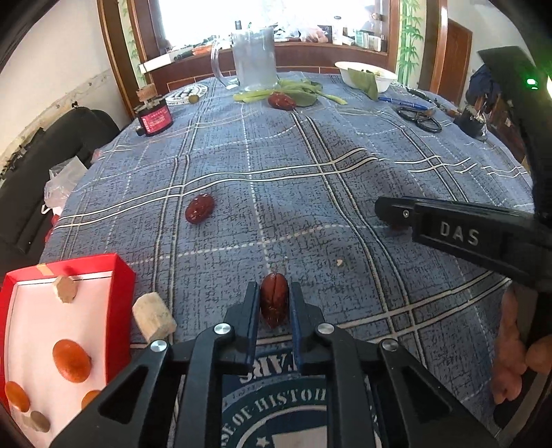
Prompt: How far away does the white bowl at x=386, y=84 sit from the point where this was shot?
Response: Around 33.7 cm

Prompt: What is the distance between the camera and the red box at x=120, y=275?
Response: Around 12.1 cm

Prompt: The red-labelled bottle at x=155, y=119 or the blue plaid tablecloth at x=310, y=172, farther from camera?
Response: The red-labelled bottle

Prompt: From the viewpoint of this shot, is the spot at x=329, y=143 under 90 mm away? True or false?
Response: False

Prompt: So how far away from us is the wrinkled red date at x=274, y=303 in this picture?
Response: Around 11.1 cm

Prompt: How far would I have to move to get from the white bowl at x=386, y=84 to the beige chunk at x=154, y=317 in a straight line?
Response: Around 55.0 cm

